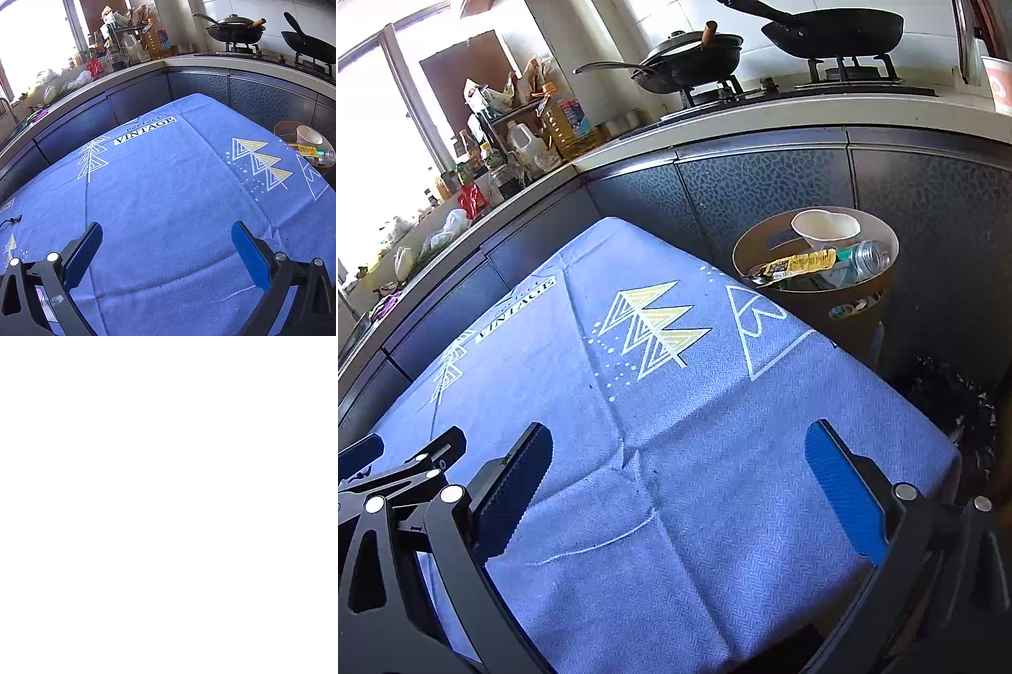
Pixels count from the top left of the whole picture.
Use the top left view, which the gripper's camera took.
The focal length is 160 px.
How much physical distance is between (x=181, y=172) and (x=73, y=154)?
0.351 m

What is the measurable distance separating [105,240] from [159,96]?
0.820 meters

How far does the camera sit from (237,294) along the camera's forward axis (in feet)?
0.424

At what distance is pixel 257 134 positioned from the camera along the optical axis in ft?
0.980

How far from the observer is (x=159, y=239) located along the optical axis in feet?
0.655

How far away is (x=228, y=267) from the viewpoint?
0.510 ft

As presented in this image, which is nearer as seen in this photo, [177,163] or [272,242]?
[272,242]

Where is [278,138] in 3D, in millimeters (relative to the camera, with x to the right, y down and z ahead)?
(232, -65, 271)

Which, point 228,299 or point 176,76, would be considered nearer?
point 228,299

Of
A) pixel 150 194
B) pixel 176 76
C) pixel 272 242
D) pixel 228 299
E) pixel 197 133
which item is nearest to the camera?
pixel 228 299

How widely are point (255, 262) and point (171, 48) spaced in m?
1.232

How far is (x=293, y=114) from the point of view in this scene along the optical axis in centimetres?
43.3

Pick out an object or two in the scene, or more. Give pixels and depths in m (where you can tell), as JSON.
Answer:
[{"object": "blue tablecloth", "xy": [168, 186], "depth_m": 0.260}, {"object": "black cable", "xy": [12, 220]}, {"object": "sink faucet", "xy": [8, 105]}]

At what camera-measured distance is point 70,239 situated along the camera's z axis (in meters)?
0.219

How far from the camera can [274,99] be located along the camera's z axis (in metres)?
0.462

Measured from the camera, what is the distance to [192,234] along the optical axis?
7.69 inches

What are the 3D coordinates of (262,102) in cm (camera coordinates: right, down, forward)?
(37.5, -26.6, 51.2)

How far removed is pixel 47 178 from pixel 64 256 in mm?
428
